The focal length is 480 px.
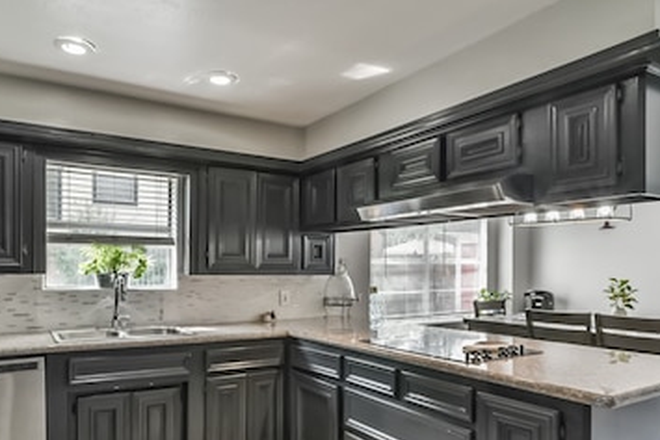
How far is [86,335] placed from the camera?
112 inches

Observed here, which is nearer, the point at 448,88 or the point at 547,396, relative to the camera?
the point at 547,396

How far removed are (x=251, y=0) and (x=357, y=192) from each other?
159 centimetres

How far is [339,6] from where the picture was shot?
2.26 m

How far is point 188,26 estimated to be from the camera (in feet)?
7.72

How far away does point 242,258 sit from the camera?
3528 millimetres

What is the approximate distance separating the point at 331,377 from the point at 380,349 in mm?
538

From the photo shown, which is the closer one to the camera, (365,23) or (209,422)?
(365,23)

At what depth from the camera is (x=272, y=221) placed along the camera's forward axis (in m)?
3.74

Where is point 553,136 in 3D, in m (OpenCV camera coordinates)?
(0.98, -0.36, 2.36)

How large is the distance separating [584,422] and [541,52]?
159 cm

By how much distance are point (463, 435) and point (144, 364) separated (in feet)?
5.87

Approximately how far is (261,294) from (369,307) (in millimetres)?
1041

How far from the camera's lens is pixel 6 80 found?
276 centimetres

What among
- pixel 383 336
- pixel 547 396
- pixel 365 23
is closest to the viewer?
pixel 547 396

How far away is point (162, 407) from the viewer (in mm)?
2744

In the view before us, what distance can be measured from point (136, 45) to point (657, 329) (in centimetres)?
340

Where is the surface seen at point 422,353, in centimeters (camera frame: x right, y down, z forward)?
(43, 65, 232)

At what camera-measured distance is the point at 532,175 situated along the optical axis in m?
2.43

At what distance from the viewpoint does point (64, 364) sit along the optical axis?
2.45 meters

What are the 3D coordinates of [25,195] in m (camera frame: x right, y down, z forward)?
(-1.87, -0.14, 2.72)

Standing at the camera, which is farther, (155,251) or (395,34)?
(155,251)

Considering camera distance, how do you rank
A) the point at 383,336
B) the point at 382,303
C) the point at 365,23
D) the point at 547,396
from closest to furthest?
the point at 547,396 → the point at 365,23 → the point at 383,336 → the point at 382,303
